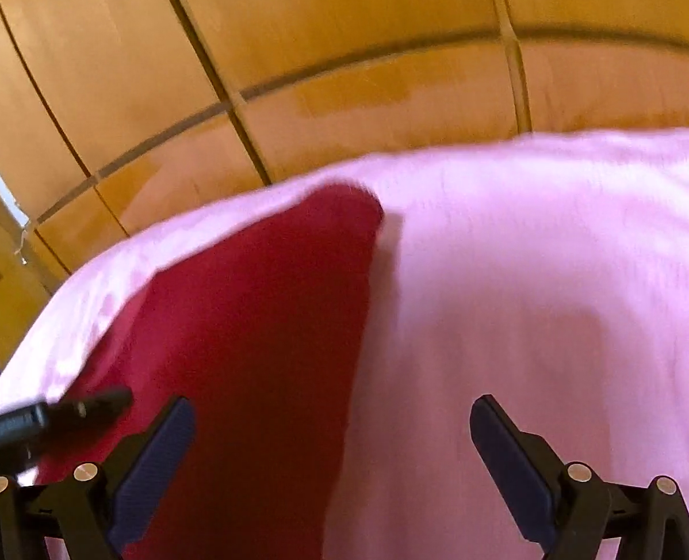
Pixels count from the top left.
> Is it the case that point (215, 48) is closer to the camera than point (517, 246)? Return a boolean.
False
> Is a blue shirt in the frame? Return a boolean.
False
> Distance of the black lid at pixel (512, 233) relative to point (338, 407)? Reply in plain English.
This image doesn't seem to have a black lid in it.
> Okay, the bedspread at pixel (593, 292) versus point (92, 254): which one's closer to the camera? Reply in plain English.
The bedspread at pixel (593, 292) is in front.
